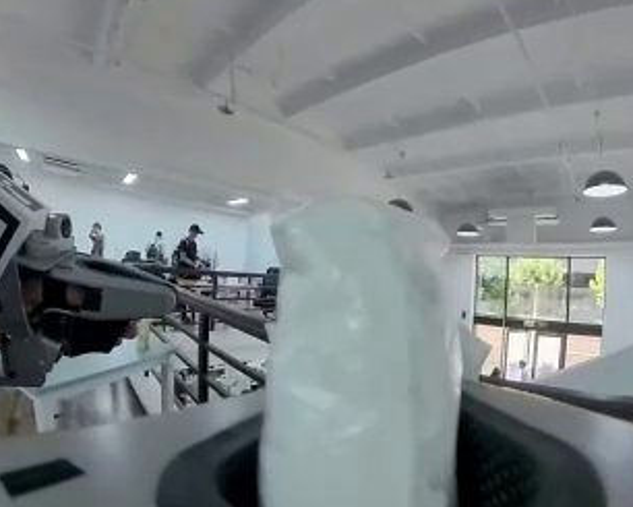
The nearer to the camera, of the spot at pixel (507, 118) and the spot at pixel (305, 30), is the spot at pixel (305, 30).
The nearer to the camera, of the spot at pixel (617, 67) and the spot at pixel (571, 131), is the spot at pixel (617, 67).
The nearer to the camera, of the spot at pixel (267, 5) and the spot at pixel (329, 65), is the spot at pixel (267, 5).
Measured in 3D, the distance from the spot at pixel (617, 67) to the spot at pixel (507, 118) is 5.3 feet.
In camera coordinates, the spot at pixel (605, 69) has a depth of 7.2 feet.
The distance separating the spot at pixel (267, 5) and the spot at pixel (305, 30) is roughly 1.7 feet.
